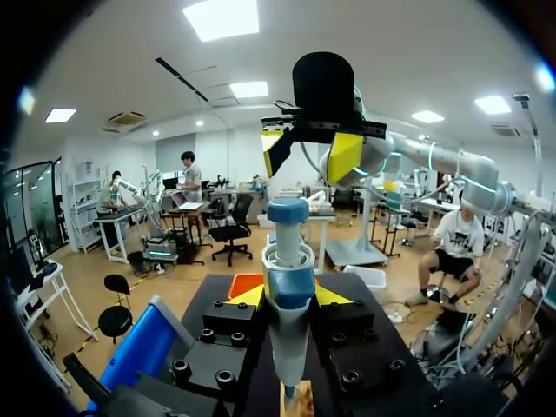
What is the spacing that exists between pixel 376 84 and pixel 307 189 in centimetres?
213.4

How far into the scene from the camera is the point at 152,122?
2942 mm

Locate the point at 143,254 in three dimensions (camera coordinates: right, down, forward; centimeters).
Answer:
(-214.1, 56.8, 211.4)

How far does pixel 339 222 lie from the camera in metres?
4.163

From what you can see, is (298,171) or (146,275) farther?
(298,171)

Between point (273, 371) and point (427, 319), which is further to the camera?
point (427, 319)

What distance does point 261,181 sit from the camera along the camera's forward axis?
405.4cm

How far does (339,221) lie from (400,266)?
2143 mm

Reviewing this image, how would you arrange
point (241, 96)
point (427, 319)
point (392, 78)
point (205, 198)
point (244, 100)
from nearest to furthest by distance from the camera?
point (427, 319) → point (392, 78) → point (241, 96) → point (244, 100) → point (205, 198)

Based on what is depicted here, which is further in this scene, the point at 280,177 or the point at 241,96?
the point at 280,177

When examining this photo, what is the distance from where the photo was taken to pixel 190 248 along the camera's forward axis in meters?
2.651

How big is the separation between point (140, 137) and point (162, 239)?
12.876 feet

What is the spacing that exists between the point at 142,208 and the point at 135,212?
0.146 metres

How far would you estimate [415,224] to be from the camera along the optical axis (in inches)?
113.94

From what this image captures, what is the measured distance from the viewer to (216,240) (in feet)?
7.376

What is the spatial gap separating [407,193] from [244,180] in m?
4.556

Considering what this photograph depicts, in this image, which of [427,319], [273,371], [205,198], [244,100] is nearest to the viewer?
[273,371]

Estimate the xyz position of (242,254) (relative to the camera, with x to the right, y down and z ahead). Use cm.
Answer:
(-65.3, 55.2, 266.2)

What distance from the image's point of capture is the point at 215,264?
7.592 ft

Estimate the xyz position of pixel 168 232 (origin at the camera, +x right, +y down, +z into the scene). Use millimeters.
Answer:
(-1835, 239, 2455)

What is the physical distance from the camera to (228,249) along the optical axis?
8.447 ft

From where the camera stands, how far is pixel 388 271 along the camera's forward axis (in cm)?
208.5

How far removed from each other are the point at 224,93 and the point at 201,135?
2738 mm
